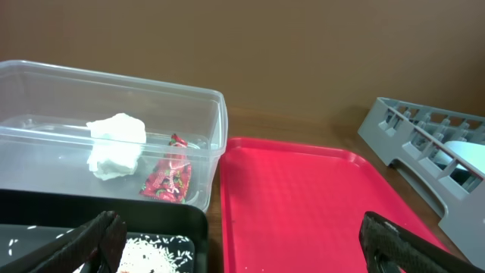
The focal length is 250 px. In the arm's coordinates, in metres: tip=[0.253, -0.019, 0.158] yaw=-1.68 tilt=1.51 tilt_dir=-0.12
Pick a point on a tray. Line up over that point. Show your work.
Tray: at (300, 189)
Spot straight below the gripper: below the picture
Gap right in the picture ≈ 0.128 m
Gap up in the picture ≈ 0.234 m
Picture right, in the arm's axes = (cos(yaw), sin(yaw)) = (cos(-1.68), sin(-1.68)) = (-0.109, -0.994)
Picture up, in the arm's axes = (-sin(yaw), cos(yaw)) = (0.994, -0.109)
Move = gap right · picture right + gap up · picture up = 0.128 · (-0.109, -0.994) + 0.234 · (0.994, -0.109) = (0.219, -0.153) m
New position = tip + move = (0.253, -0.019) + (0.219, -0.153) = (0.472, -0.172) m
Distance to move = √(0.219² + (-0.153)²) = 0.267 m
Lined up before moving (within 0.02 m)? 0.267 ≥ 0.02, so no
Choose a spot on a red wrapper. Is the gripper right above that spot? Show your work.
Red wrapper: at (165, 186)
Spot straight below the gripper: below the picture
Gap right in the picture ≈ -0.071 m
Gap up in the picture ≈ 0.180 m
Picture right, in the arm's axes = (cos(yaw), sin(yaw)) = (cos(-1.68), sin(-1.68)) = (-0.109, -0.994)
Picture up, in the arm's axes = (-sin(yaw), cos(yaw)) = (0.994, -0.109)
Move = gap right · picture right + gap up · picture up = -0.071 · (-0.109, -0.994) + 0.180 · (0.994, -0.109) = (0.187, 0.051) m
New position = tip + move = (0.253, -0.019) + (0.187, 0.051) = (0.440, 0.032) m
Distance to move = √(0.187² + 0.051²) = 0.194 m
Lined up (within 0.02 m)? 0.194 ≥ 0.02, so no
